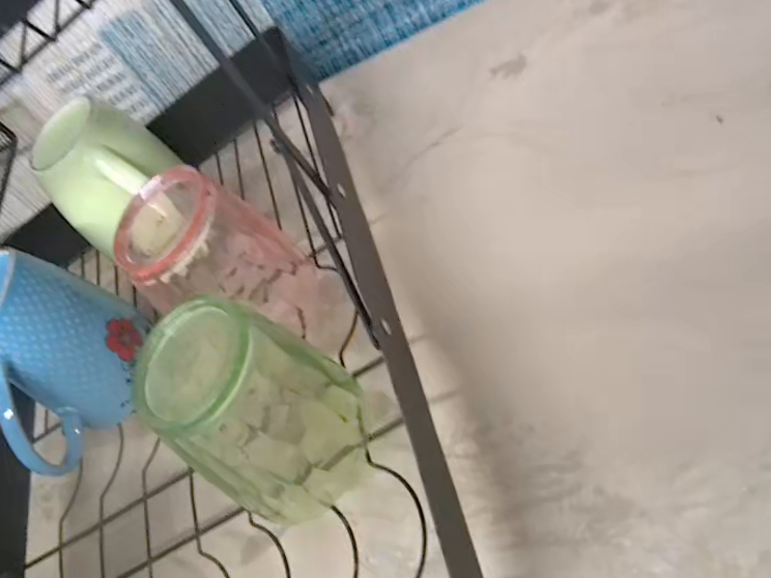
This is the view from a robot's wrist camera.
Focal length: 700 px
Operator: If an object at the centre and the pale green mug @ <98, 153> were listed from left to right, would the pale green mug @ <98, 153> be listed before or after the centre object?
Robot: before
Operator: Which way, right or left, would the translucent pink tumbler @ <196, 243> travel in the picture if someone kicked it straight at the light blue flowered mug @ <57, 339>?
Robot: left
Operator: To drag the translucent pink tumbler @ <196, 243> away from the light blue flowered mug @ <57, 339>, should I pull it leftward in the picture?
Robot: no
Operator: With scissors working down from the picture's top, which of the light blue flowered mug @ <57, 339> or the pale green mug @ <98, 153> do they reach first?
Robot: the pale green mug
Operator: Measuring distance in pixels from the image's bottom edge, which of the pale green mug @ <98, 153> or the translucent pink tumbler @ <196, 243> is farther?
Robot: the pale green mug
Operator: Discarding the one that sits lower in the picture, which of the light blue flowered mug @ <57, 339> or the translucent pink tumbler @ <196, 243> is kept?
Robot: the translucent pink tumbler
